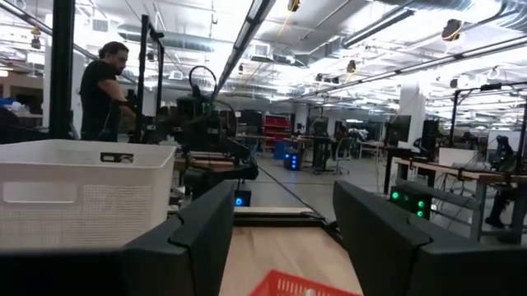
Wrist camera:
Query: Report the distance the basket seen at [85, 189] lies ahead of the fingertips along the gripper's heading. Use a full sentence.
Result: In the gripper's forward direction, the gap from the tips to the basket seen at [85, 189] measures 21.0cm.
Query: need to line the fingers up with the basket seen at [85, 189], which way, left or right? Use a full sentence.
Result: To bring the tool in line with the basket seen at [85, 189], nudge it left.
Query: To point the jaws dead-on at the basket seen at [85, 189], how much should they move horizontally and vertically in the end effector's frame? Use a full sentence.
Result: To line the gripper up with the basket seen at [85, 189] in its own frame, it should move 24.4cm left and 12.0cm down.
